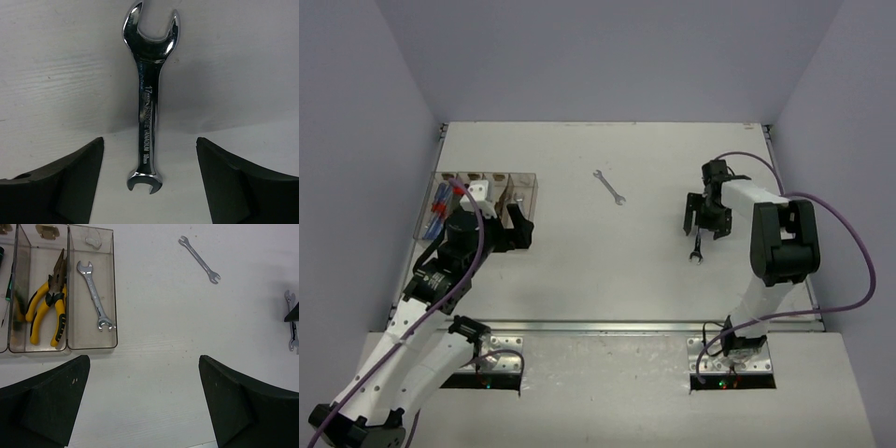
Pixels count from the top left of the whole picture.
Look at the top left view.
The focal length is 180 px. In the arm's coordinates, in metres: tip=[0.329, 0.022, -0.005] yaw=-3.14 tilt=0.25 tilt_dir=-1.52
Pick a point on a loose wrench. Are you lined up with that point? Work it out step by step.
Loose wrench: pixel (145, 116)
Spot straight below the gripper: (149, 135)
Gap right in the picture ~ -0.003 m
Gap up in the picture ~ 0.021 m
Picture right, in the arm's axes = (cos(yaw), sin(yaw)) = (cos(-3.14), sin(-3.14)) = (-1.000, -0.002)
Picture up, in the arm's axes = (-sin(yaw), cos(yaw)) = (0.002, -1.000)
Move = gap right * picture right + gap up * picture up = -0.003 * (-1.000, -0.002) + 0.021 * (0.002, -1.000) = (0.003, -0.021) m
New position = tip + move = (0.329, 0.022) + (0.003, -0.021) = (0.332, 0.001) m
Distance to move = sqrt(0.003**2 + (-0.021)**2) = 0.021 m
Lined up (within 0.02 m)? 0.021 >= 0.02, so no
